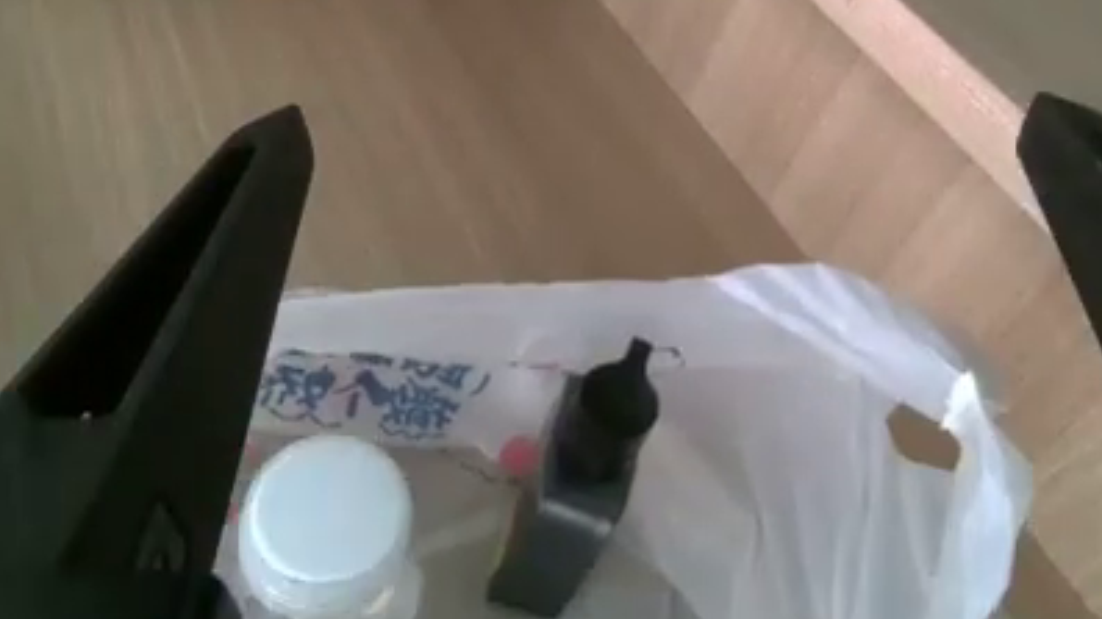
Using the bag @ <820, 542> as the anchor, say whether the dark bottle is right or left of it in the image.
left
Is the dark bottle less wide than 7.1 cm?
yes
